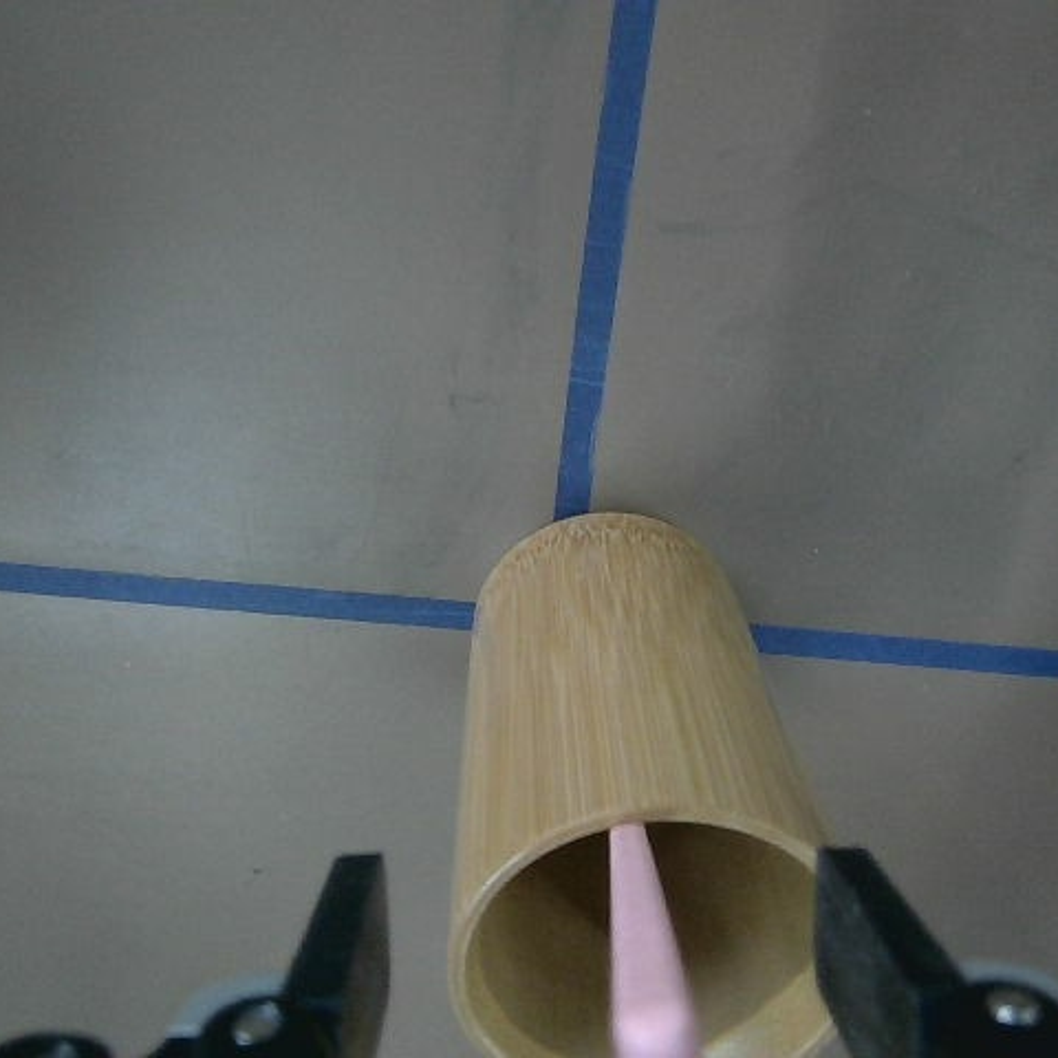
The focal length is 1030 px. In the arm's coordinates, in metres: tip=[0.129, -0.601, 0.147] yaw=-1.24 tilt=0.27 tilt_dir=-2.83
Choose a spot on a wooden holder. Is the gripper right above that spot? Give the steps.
Wooden holder: at (618, 704)
Where the gripper would land: (585, 758)
Error right in the image ~ 0.008 m
Error up in the image ~ 0.001 m
Image right, in the arm's axes = (cos(yaw), sin(yaw)) = (cos(-1.24), sin(-1.24)) = (0.325, -0.946)
Image up, in the arm's axes = (-sin(yaw), cos(yaw)) = (0.946, 0.325)
Move = error right * image right + error up * image up = 0.008 * (0.325, -0.946) + 0.001 * (0.946, 0.325) = (0.004, -0.007) m
Goal = tip + move = (0.129, -0.601) + (0.004, -0.007) = (0.133, -0.608) m
Length of the move = sqrt(0.004**2 + (-0.007)**2) = 0.008 m
Lined up (within 0.02 m)? 0.008 < 0.02, so yes
